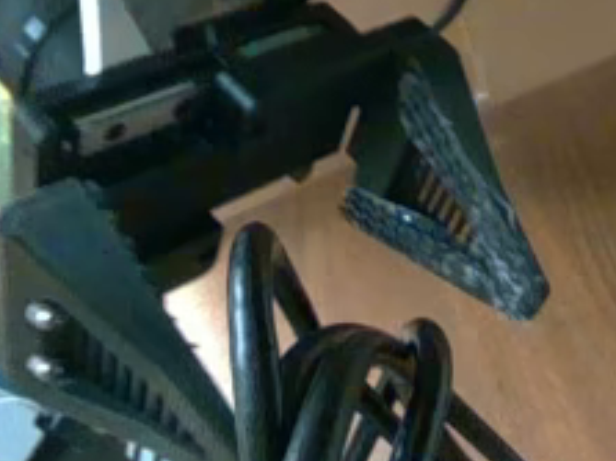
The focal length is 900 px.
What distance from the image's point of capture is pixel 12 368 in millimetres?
213

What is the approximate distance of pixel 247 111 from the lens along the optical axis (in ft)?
0.740

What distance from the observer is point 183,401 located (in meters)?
0.187

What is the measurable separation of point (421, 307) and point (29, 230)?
0.579 meters

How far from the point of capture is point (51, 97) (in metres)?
0.210

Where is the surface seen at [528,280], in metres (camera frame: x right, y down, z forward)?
(0.059, 0.013, 0.240)

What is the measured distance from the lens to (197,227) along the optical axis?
0.829 ft

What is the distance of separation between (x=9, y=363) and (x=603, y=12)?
34.14 inches

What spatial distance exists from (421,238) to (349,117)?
42 millimetres

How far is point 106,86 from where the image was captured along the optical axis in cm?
21.5

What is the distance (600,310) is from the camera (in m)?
0.648

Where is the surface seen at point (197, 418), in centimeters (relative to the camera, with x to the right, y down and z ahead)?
(-2.3, 3.9, 18.7)

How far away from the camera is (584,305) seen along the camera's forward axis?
26.00 inches

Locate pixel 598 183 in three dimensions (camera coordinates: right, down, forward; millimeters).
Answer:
(252, -41, 784)

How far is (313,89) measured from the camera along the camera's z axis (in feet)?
0.777

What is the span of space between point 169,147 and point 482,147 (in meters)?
0.085

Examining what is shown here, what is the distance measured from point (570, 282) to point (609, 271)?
0.096 feet
